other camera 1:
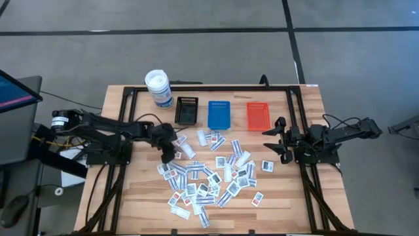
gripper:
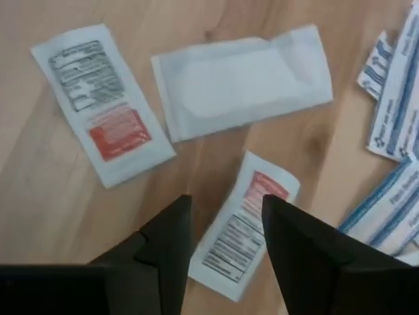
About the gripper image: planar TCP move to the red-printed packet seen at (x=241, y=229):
0.7 centimeters to the right, then 1.8 centimeters down.
